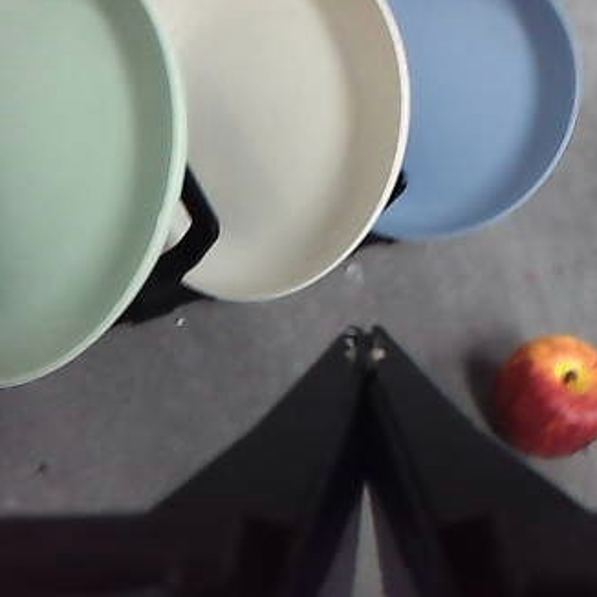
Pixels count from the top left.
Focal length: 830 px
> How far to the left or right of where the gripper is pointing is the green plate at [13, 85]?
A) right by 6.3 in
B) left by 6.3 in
B
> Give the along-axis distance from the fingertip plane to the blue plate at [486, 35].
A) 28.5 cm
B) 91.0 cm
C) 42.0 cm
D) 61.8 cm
C
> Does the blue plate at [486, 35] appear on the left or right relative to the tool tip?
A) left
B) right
B
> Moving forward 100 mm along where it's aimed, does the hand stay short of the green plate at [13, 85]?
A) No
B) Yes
B
